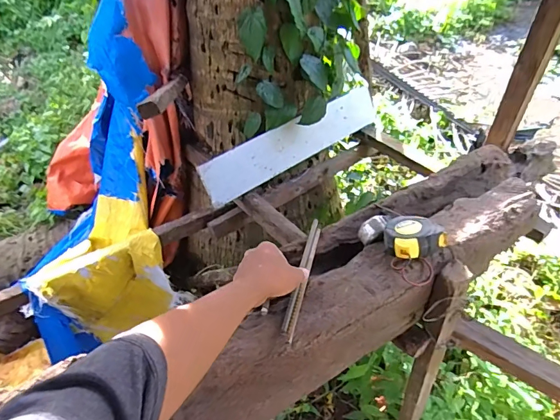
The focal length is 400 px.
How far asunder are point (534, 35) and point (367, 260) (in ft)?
1.870

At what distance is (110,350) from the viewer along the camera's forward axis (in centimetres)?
28.7

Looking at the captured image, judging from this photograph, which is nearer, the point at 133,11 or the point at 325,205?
the point at 133,11

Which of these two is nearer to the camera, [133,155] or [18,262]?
[133,155]

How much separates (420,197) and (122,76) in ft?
2.709

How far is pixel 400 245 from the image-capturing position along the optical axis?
62.5 centimetres

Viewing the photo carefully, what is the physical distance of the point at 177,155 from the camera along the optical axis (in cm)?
123.0

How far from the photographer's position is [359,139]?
1236 millimetres

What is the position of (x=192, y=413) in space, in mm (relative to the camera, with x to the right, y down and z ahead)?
(-117, 273, 535)

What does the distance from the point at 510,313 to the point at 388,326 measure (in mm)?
961

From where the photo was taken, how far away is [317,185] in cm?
119.6

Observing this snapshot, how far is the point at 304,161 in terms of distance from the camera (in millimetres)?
1163

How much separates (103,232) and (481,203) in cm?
115.8

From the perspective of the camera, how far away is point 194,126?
1.213 meters

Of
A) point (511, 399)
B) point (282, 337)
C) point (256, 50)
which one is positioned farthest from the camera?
point (511, 399)

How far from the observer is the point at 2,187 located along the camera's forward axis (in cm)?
184.9

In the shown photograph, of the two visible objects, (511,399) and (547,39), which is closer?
(547,39)

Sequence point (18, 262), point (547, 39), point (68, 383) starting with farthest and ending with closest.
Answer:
1. point (18, 262)
2. point (547, 39)
3. point (68, 383)

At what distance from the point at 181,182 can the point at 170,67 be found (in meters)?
0.358

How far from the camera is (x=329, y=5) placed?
1028 mm

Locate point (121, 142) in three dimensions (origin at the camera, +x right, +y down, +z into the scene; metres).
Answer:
(-0.488, -0.207, 1.232)

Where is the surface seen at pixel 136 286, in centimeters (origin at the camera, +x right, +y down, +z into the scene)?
(-38.8, 20.7, 107.8)

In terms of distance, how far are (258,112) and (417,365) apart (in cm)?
71.7
